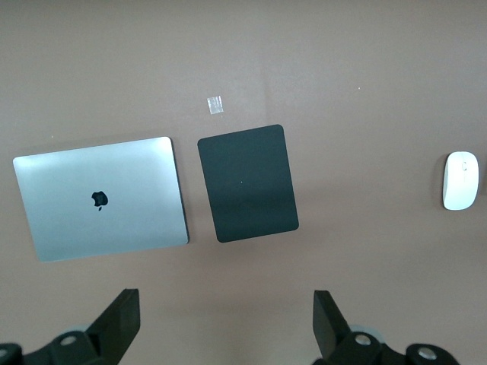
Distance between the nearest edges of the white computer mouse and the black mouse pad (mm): 283 mm
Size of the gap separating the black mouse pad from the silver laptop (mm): 47 mm
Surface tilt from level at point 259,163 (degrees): 0 deg
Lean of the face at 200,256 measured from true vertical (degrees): 90 deg
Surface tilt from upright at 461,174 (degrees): 87 deg
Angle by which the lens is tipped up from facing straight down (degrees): 9 deg
